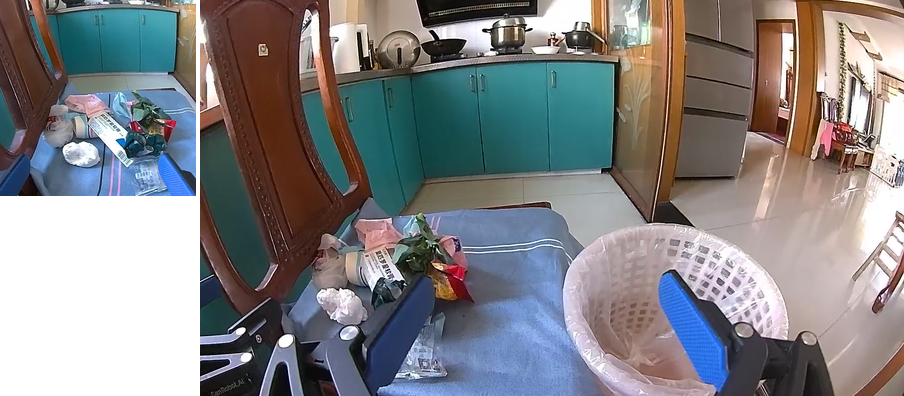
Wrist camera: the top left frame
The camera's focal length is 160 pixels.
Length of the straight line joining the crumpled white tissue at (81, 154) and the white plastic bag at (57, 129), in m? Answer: 0.083 m
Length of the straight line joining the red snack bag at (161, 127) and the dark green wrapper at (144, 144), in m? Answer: 0.070 m
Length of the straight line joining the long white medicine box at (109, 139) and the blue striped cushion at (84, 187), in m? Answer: 0.111 m
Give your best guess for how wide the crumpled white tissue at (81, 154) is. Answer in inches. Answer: 2.7 in
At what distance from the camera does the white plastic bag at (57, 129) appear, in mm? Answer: 341 mm
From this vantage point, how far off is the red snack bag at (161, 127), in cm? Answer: 30.1 cm
